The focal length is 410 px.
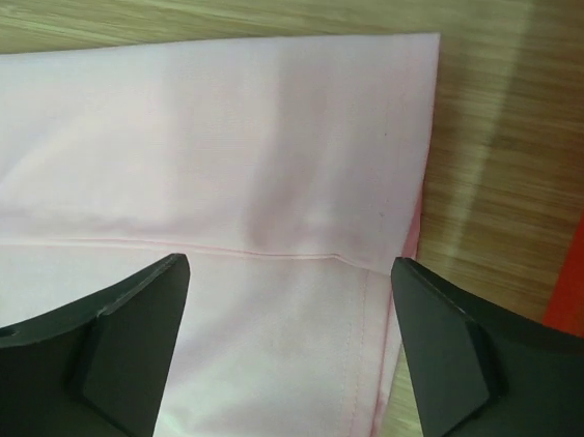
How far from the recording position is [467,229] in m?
0.178

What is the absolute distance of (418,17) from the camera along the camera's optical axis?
0.170 m

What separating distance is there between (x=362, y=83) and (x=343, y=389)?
15.1cm

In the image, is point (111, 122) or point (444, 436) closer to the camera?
point (444, 436)

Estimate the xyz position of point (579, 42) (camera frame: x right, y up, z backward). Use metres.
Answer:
(0.111, 0.068, -0.154)

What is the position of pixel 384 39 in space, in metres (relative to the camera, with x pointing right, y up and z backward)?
(0.040, 0.078, -0.176)

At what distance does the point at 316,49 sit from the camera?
0.608 ft

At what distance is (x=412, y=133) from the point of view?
0.178 meters

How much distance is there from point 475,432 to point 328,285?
12.2 centimetres

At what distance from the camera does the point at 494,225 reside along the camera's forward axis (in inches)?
6.84

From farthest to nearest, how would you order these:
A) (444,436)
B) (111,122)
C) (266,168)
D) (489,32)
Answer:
1. (111,122)
2. (266,168)
3. (489,32)
4. (444,436)

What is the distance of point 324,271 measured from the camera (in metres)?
0.201

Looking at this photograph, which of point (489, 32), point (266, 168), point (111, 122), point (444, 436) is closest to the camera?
point (444, 436)

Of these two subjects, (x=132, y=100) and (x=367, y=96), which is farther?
(x=132, y=100)

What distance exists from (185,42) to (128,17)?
0.123 feet

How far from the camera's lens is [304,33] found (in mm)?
186

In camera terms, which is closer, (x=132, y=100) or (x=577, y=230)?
(x=577, y=230)

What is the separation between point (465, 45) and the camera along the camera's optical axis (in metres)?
0.167

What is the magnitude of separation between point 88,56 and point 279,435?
0.771 feet

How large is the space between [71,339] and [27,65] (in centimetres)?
23.0

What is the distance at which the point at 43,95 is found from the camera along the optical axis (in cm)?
23.7

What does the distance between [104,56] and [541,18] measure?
0.211m

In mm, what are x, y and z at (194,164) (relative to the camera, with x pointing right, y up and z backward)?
(-51, 29, -214)
